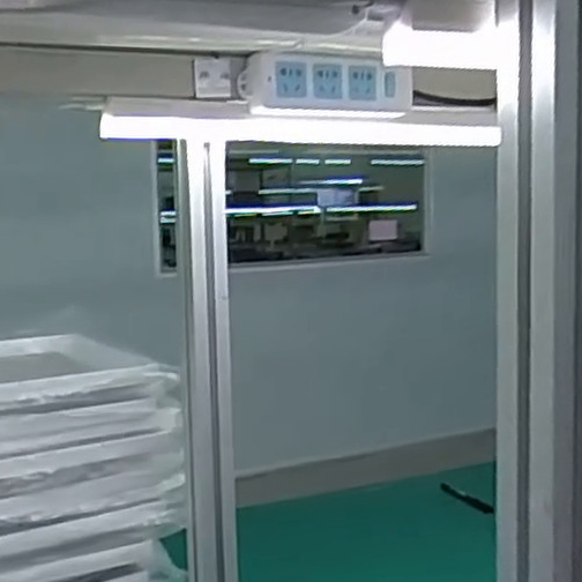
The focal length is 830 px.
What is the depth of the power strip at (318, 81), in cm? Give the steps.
Edge pixels: (245, 82), (413, 89)
Real size ≈ 17.2 cm
Size in the image = √((413 - 245)² + (89 - 82)²) = 168 px
Distance = focal length · real size / size in the image = 830 · 17.2 / 168 = 85.0 cm
